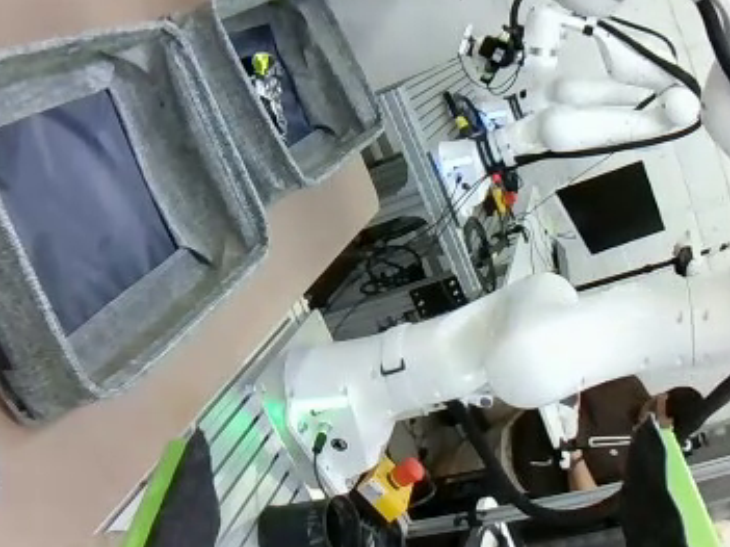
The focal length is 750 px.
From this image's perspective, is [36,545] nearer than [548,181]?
Yes

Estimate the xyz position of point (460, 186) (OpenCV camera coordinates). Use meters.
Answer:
(0.255, -0.232, 1.985)

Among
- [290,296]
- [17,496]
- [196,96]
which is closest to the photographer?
[17,496]

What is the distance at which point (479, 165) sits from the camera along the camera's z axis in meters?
2.007

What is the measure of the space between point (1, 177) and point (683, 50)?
3.265 meters

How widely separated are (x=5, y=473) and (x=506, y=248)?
6.678ft

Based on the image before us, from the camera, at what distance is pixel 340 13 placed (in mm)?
3472

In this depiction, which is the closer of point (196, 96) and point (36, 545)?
point (36, 545)

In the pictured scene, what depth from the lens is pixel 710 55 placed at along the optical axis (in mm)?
3083

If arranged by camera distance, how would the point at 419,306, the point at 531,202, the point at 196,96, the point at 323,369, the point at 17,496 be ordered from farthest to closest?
1. the point at 531,202
2. the point at 419,306
3. the point at 323,369
4. the point at 196,96
5. the point at 17,496

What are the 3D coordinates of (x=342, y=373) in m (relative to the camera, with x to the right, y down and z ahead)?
(-0.030, 0.132, 0.988)

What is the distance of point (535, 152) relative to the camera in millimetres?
2066

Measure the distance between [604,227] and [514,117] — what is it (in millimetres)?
785

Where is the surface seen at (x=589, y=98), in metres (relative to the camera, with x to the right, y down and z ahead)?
(0.642, -0.498, 2.050)

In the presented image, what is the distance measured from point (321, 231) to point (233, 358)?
0.280m

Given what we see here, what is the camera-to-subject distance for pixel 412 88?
2205 millimetres

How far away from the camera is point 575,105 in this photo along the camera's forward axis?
2050mm

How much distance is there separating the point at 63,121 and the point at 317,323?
637mm

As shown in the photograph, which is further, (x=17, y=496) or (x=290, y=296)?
(x=290, y=296)

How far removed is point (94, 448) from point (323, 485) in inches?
21.00

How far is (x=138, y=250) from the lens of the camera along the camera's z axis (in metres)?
0.608

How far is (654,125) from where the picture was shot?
6.592ft

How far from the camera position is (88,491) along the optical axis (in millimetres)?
493
